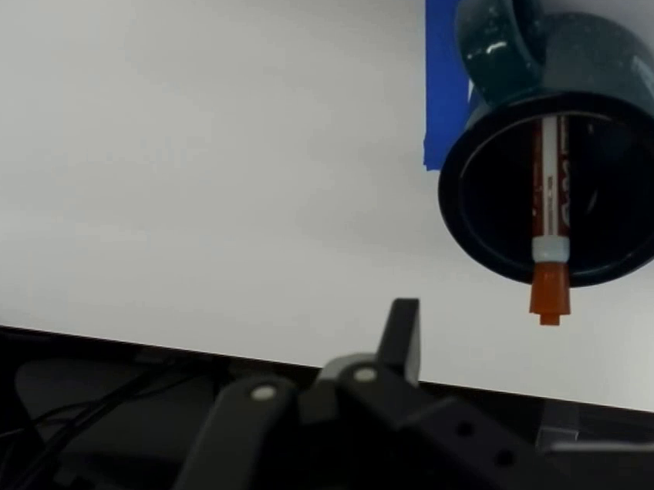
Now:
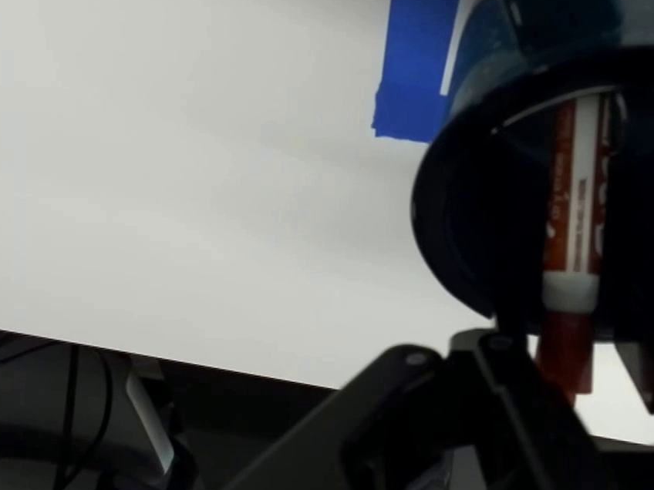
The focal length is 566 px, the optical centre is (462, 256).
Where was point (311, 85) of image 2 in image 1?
[381, 141]
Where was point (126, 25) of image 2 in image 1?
[264, 118]
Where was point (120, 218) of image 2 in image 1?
[260, 249]
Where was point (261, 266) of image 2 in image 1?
[356, 277]
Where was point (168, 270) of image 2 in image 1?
[292, 287]
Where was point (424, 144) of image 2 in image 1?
hidden
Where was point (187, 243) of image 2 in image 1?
[304, 263]
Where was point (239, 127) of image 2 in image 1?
[336, 175]
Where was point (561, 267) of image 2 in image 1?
[541, 233]
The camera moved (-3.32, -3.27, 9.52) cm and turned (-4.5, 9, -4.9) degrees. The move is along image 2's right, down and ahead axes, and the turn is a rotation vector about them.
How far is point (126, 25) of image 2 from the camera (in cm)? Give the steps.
Same point in image 1: (264, 118)
Lens distortion: small
With the camera's turn undone = (264, 118) rotated by (4.5, -9, 4.9) degrees = (167, 36)
Shift in x = 167 − 126 = 41 px
Pixels from centre = 167 − 462 = -295 px
Depth = (focal length × move right − pixels from centre × move ahead) ÷ shift = (566 × (-3.32) − (-295) × 9.52) ÷ 41 = (-1879.12 − (-2808.4)) ÷ 41 = 929.28 ÷ 41 = 22.7 cm
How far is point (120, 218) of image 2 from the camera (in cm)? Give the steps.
Same point in image 1: (260, 249)
Lens distortion: small
With the camera's turn undone = (260, 249) rotated by (4.5, -9, 4.9) degrees = (155, 180)
Shift in y = 180 − 218 = -38 px
Pixels from centre = 180 − 256 = -76 px
Depth = (focal length × move down − pixels from centre × move ahead) ÷ shift = (566 × (-3.27) − (-76) × 9.52) ÷ (-38) = (-1850.82 − (-723.52)) ÷ (-38) = -1127.3 ÷ (-38) = 29.7 cm
